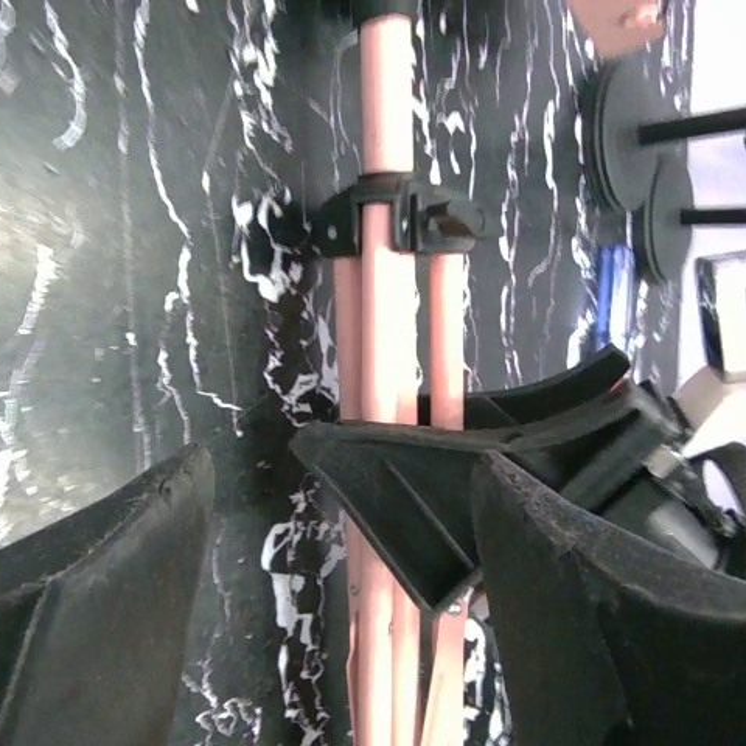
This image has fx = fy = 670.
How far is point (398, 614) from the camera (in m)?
0.248
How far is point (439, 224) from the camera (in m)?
0.228
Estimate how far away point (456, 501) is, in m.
0.222
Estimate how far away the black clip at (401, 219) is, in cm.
22.3
